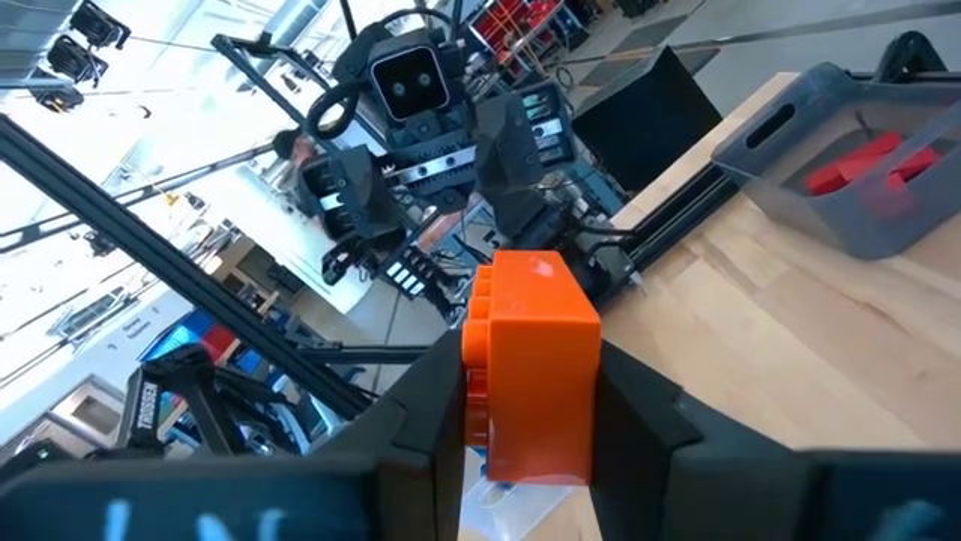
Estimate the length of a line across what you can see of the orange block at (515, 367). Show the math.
Actual size ≈ 2.3 cm
Edge pixels: (466, 367), (598, 367)
Size in the image = 598 - 466 = 132 px
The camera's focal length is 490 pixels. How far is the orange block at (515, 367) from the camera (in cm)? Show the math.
Distance = focal length × actual size / size in the image = 490 × 2.3 / 132 = 8.5 cm
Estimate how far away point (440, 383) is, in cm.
7.6
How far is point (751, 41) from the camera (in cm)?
302.9
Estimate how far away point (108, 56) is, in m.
3.175
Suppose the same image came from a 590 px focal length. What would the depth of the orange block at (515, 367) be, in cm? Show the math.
Distance = focal length × actual size / size in the image = 590 × 2.3 / 132 = 10.3 cm
